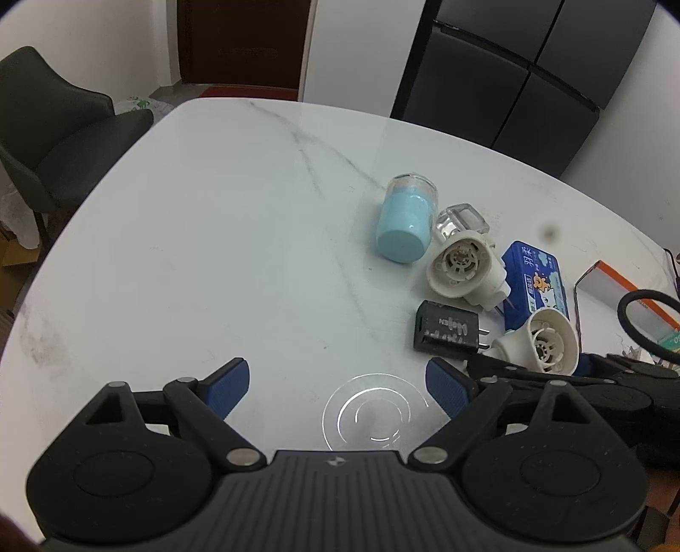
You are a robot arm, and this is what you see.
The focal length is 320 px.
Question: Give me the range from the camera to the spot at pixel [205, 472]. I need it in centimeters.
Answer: ~5.3cm

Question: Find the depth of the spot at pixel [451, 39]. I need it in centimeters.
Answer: ~75.8cm

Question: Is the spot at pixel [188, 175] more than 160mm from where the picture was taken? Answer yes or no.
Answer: yes

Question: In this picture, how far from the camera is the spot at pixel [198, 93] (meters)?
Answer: ~1.582m

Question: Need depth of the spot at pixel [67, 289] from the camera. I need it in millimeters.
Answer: ~192mm

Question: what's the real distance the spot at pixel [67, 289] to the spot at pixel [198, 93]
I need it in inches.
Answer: ~78.0in

